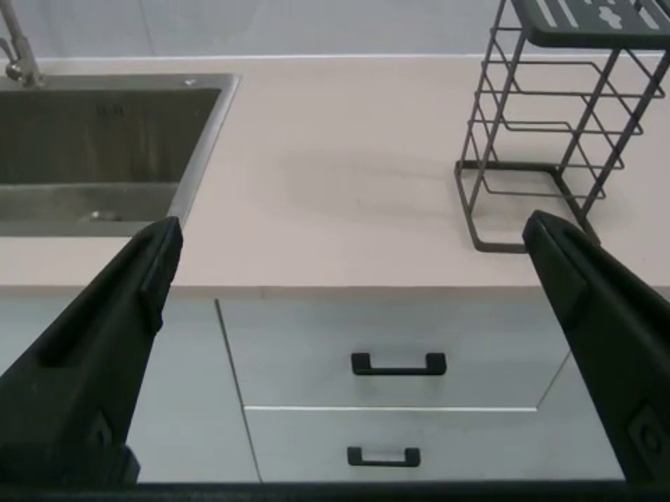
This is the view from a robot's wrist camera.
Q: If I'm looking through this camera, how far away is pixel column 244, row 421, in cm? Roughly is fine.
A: 57
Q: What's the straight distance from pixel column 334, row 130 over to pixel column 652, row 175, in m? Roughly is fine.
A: 0.38
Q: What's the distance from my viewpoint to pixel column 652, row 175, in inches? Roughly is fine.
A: 21
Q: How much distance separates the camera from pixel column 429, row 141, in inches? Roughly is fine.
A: 23
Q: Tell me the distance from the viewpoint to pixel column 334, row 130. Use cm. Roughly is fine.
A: 60
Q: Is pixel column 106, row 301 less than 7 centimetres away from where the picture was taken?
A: No.
